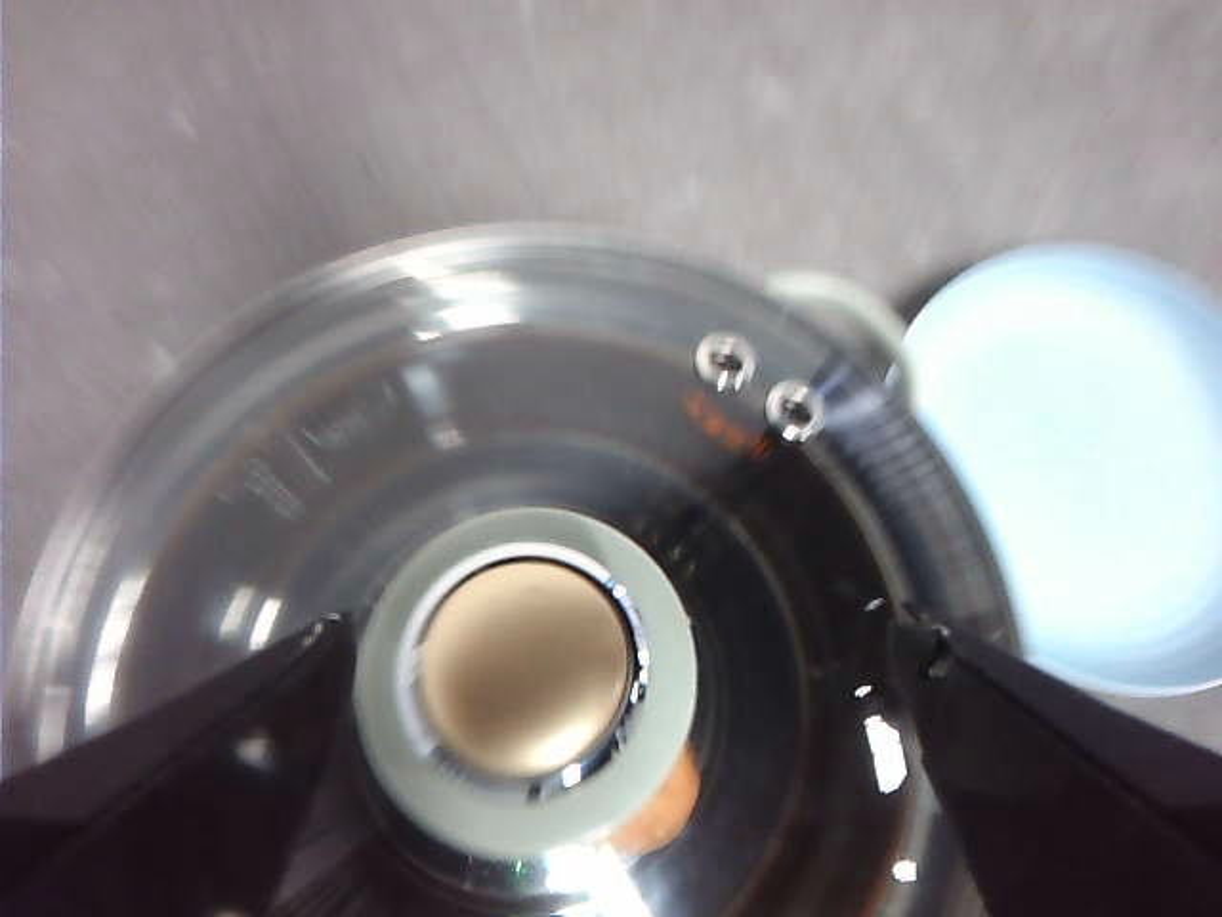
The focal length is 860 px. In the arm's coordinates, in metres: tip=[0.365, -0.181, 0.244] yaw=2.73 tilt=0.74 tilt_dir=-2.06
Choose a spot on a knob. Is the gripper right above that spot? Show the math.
Knob: pixel (526, 669)
Where the gripper would land: (614, 666)
Gap right in the image ≈ -0.017 m
Gap up in the image ≈ 0.000 m
Image right, in the arm's axes = (cos(yaw), sin(yaw)) = (cos(2.73), sin(2.73)) = (-0.916, 0.400)
Image up, in the arm's axes = (-sin(yaw), cos(yaw)) = (-0.400, -0.916)
Move = gap right × image right + gap up × image up = -0.017 × (-0.916, 0.400) + 0.000 × (-0.400, -0.916) = (0.016, -0.007) m
New position = tip + move = (0.365, -0.181) + (0.016, -0.007) = (0.381, -0.188) m
Length of the move = √(0.016² + (-0.007)²) = 0.017 m
Lined up (within 0.02 m)? 0.017 < 0.02, so yes
